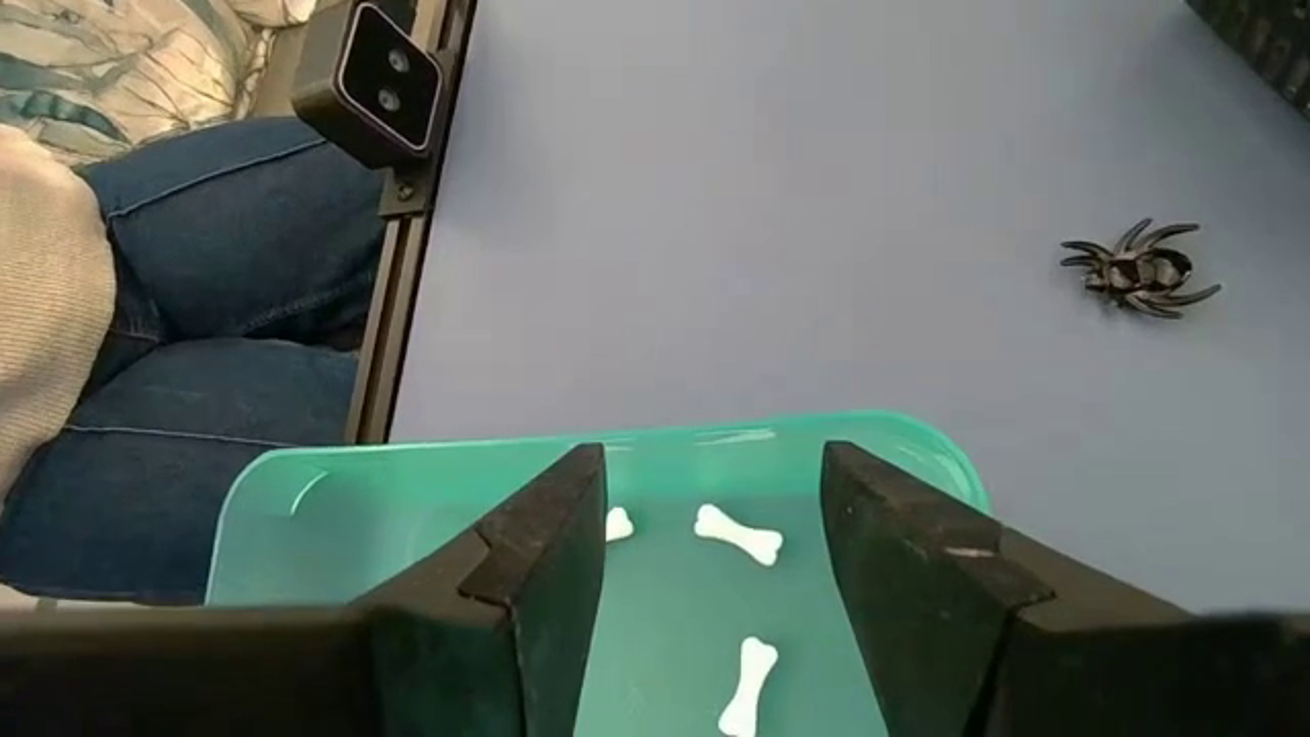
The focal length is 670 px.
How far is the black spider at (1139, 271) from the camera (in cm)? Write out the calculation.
Actual span ~ 2.3 cm
Endpoints: (1127, 230), (1151, 313)
Apparent span = sqrt((1151 - 1127)**2 + (313 - 230)**2) = 86 px
Depth = focal length * actual span / apparent span = 670 * 2.3 / 86 = 17.9 cm
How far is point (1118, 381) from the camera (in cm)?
16.9
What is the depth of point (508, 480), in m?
0.195
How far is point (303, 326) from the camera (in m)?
0.467
